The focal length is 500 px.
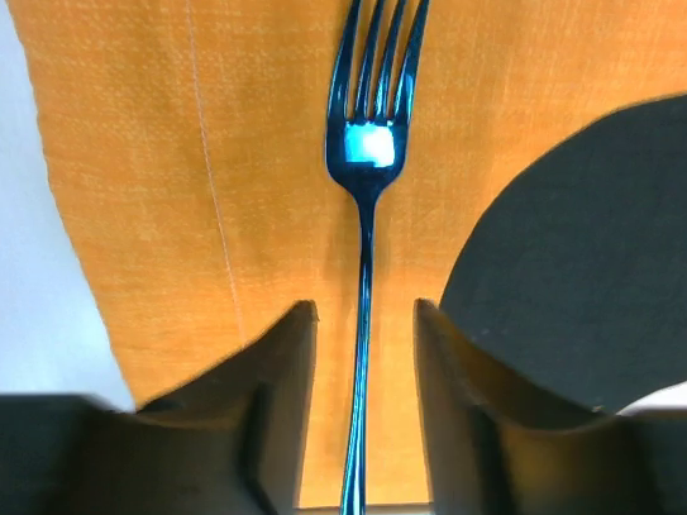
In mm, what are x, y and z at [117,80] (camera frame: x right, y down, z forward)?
(-57, -45, 125)

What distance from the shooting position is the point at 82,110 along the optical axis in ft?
0.426

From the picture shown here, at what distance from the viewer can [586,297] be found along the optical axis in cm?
17.9

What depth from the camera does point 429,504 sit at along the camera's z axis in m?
0.265

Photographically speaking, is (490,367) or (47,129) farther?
(47,129)

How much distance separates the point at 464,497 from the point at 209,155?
105mm

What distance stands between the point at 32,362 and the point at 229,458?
0.151m

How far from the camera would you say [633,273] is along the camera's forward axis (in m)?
0.173

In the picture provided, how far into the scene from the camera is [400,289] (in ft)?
0.562

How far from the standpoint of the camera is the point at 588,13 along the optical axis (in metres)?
0.121

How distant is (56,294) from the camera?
16.7cm

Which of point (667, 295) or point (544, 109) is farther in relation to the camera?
point (667, 295)

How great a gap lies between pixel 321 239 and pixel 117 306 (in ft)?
0.244

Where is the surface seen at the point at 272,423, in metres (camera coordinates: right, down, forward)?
(-0.014, 0.034, 0.101)

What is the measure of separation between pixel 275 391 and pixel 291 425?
1.04 inches

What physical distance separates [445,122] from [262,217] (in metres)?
0.060

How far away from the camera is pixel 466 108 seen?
0.134 metres

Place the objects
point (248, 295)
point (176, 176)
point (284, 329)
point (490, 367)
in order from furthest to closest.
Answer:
point (248, 295) → point (176, 176) → point (284, 329) → point (490, 367)

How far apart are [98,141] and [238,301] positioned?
0.216 ft

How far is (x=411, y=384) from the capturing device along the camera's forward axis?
202mm

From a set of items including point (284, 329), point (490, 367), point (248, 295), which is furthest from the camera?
point (248, 295)

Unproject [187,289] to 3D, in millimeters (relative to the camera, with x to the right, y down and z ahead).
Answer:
(-51, 10, 165)
